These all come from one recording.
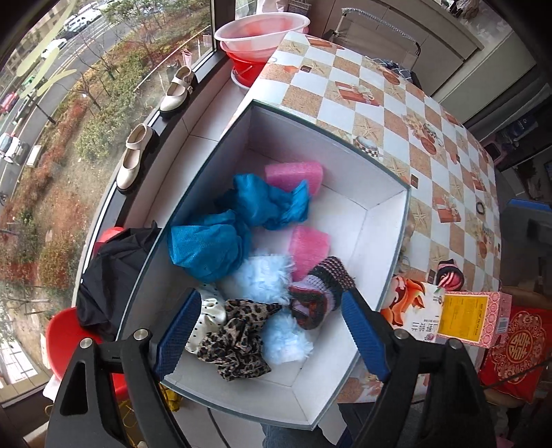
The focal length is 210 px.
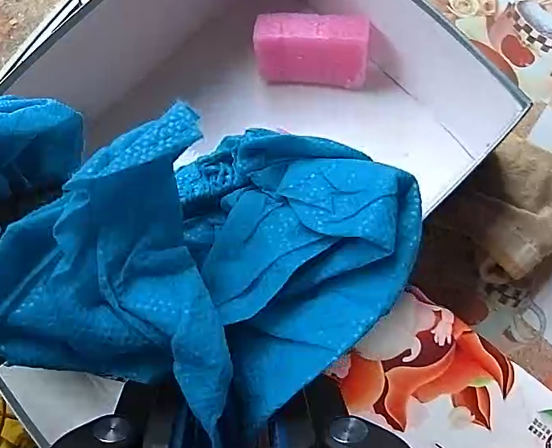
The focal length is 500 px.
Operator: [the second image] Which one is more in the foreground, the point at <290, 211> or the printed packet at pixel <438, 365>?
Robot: The point at <290, 211>
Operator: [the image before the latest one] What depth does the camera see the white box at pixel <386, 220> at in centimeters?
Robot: Around 22.4 centimetres
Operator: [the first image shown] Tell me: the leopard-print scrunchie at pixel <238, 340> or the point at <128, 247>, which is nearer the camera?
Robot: The leopard-print scrunchie at pixel <238, 340>
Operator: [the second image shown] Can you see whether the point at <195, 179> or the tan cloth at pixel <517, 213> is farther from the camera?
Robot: The tan cloth at pixel <517, 213>
